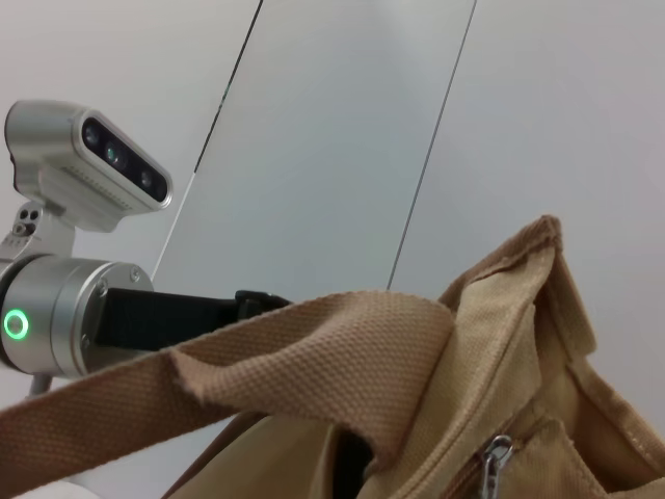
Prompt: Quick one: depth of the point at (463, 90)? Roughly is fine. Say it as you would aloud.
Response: Seven hundred eighty-two millimetres

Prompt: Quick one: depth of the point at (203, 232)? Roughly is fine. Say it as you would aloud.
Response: Nine hundred forty-two millimetres

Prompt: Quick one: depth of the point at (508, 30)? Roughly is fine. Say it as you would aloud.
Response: Seven hundred eighty-two millimetres

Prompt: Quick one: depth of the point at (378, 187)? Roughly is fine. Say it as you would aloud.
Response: Seven hundred ninety-five millimetres

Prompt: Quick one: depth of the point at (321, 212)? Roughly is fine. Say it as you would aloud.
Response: Eight hundred thirty millimetres

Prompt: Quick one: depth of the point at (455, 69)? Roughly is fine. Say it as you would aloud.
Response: Eight hundred three millimetres

